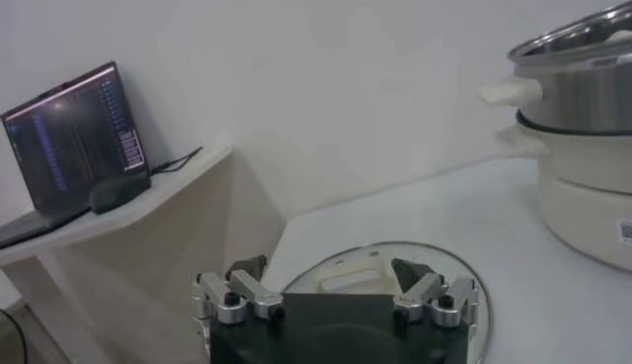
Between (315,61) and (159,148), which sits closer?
(315,61)

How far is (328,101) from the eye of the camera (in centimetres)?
64.4

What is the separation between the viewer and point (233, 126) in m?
0.69

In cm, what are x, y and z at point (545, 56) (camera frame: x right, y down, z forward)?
(20.2, -11.1, 28.4)

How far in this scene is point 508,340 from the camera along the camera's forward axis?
292 millimetres

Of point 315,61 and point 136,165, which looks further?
point 136,165

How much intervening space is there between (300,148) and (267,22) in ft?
0.82

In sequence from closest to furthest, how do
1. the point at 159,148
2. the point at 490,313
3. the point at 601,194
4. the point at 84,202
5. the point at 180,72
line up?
1. the point at 601,194
2. the point at 490,313
3. the point at 84,202
4. the point at 180,72
5. the point at 159,148

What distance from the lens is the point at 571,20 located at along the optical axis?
1.748ft

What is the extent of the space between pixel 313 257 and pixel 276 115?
11.93 inches

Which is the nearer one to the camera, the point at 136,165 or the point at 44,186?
the point at 136,165

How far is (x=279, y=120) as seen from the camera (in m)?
0.67

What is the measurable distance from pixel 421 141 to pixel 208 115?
0.44 m

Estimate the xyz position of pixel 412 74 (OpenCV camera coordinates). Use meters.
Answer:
(0.177, -0.202, 0.604)

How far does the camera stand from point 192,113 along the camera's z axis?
2.273 feet

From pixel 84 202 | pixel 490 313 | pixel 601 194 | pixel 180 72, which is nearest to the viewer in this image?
pixel 601 194

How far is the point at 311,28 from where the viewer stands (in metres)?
0.60

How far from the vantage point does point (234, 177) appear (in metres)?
0.73

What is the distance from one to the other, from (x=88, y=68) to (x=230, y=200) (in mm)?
413

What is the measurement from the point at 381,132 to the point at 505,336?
43.3 cm

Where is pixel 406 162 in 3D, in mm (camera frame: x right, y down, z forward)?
(182, -42, 666)

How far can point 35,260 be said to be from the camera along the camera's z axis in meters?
0.72

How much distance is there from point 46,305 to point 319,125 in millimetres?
751
